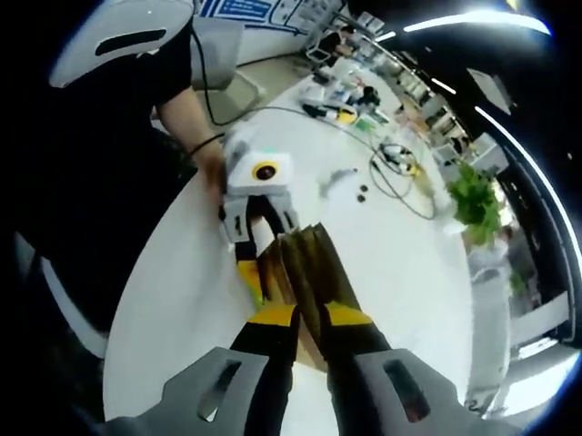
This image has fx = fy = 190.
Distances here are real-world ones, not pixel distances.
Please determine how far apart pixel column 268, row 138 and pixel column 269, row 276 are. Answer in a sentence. As the crow flies, pixel column 268, row 138 to pixel column 269, row 276 is 0.357 metres.
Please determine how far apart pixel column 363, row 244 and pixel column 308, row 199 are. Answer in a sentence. As the crow flies, pixel column 363, row 244 to pixel column 308, row 199 is 0.157 metres.
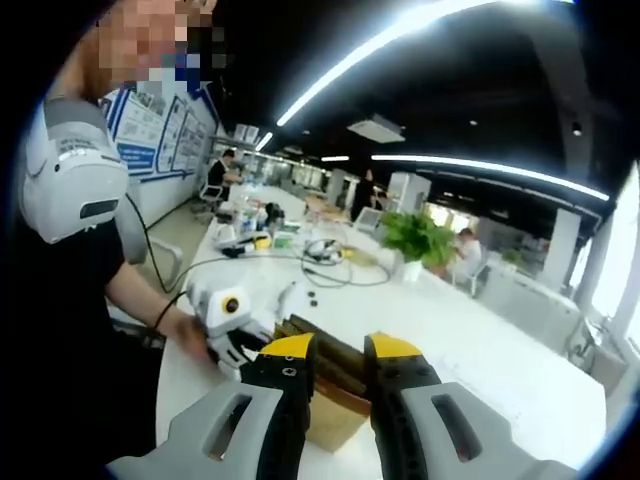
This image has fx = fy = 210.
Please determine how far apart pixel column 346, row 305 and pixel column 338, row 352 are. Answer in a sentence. As the crow flies, pixel column 346, row 305 to pixel column 338, row 352 is 0.438 metres.
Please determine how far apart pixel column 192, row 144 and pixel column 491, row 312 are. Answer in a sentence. As the crow flies, pixel column 192, row 144 to pixel column 491, row 312 is 5.303 metres.
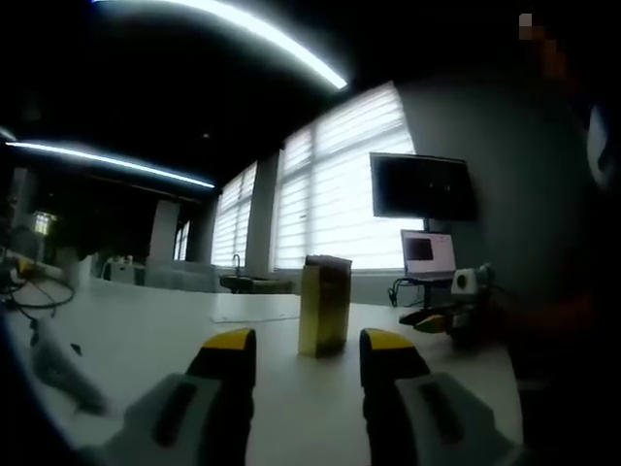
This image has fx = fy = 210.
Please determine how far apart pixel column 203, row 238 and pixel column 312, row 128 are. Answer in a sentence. As the crow flies, pixel column 203, row 238 to pixel column 312, row 128 is 4.242 metres.
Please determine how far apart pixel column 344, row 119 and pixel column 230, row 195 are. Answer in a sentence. As the crow flies, pixel column 344, row 119 to pixel column 230, row 195 is 3.145 metres.
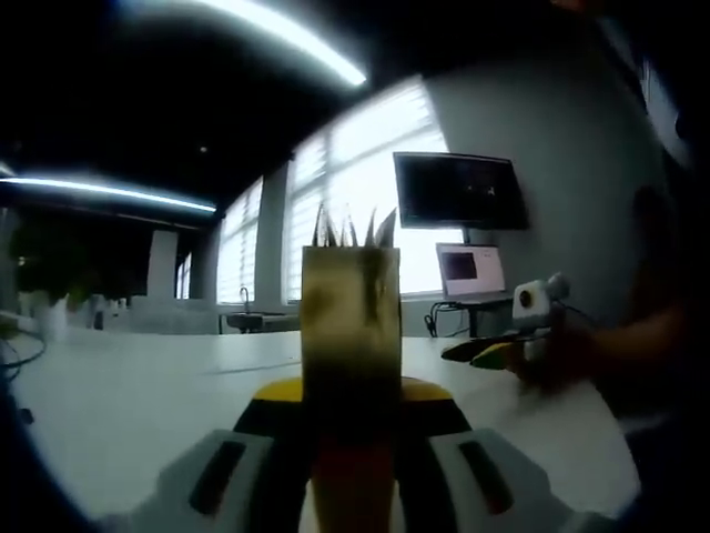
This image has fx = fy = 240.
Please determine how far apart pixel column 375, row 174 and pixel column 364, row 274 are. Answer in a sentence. As the crow flies, pixel column 375, row 174 to pixel column 364, row 274 is 1.897 metres.
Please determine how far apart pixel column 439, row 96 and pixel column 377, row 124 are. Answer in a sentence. As the crow flies, pixel column 439, row 96 to pixel column 377, row 124 is 0.656 metres.
